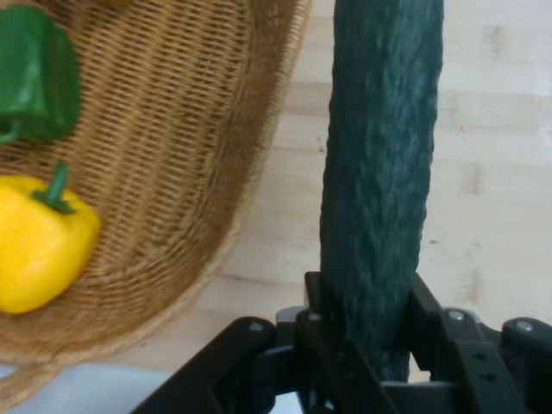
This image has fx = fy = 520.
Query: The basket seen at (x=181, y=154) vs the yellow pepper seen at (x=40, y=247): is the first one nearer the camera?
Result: no
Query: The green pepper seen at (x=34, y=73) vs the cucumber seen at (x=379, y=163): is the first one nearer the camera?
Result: no
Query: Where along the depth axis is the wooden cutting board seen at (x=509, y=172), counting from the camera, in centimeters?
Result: 35.0
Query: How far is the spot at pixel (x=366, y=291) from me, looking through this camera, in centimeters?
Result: 14.8
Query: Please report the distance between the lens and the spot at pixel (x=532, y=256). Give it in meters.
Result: 0.344
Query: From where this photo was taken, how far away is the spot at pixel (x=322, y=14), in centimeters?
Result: 37.3
